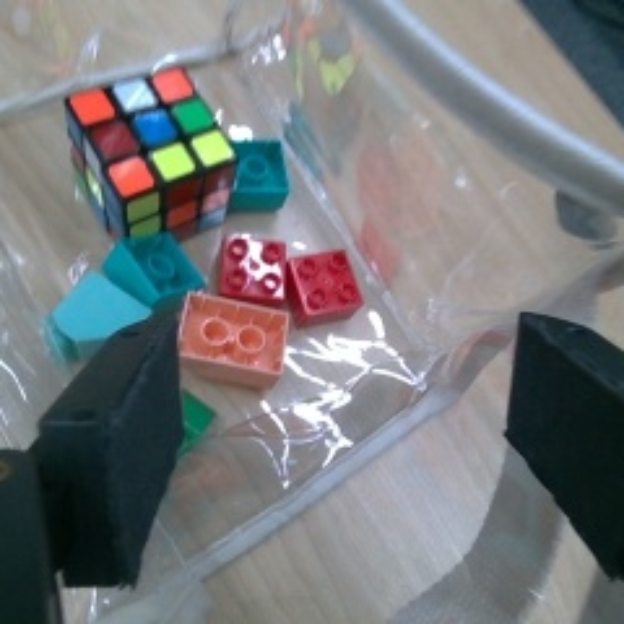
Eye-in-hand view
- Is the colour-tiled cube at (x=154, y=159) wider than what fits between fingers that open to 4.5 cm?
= Yes.
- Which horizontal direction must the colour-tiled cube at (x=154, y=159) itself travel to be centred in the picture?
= right
